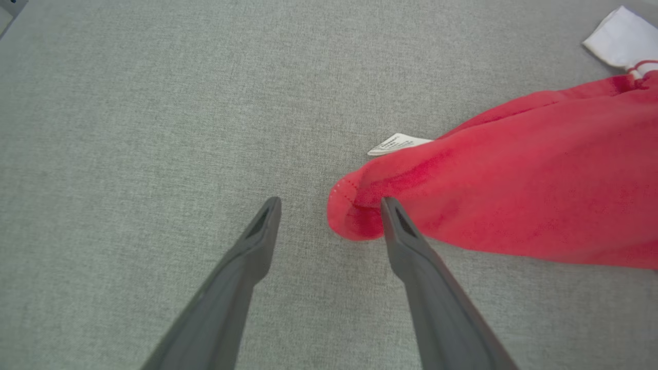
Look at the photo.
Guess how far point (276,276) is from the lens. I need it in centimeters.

13.1

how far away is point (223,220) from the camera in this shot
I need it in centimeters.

13.5

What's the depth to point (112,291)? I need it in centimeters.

12.7

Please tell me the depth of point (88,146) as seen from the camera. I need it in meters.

0.145

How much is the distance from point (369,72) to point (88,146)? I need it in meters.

0.178

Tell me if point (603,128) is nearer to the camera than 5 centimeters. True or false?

false

